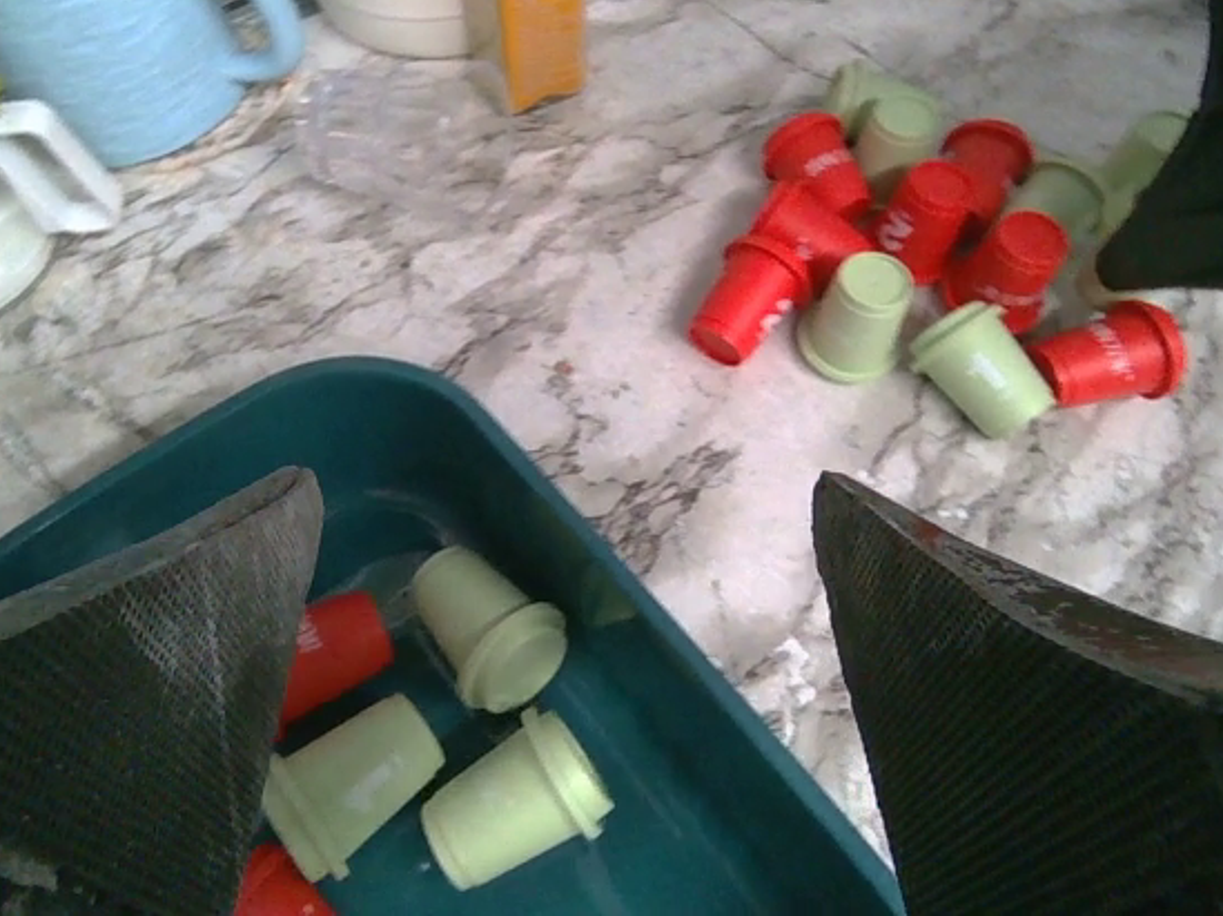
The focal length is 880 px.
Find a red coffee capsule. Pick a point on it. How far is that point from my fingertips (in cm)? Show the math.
Where the fingertips would meet: pixel (535, 489), depth ≈ 15.0 cm
Red coffee capsule: pixel (1130, 353), depth ≈ 29.7 cm
Forward = object depth - fingertip depth = 29.7 - 15.0 = 14.7 cm
Right of the fingertips ≈ 19.8 cm
Down from the fingertips ≈ -2.9 cm
Distance = sqrt(forward^2 + right^2 + down^2) = sqrt(14.7^2 + 19.8^2 + (-2.9)^2) = 24.8 cm
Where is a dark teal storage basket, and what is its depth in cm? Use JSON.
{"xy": [718, 827], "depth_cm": 23.7}
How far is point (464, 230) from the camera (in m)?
0.366
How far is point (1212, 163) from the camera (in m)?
0.252
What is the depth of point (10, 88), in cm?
34.9
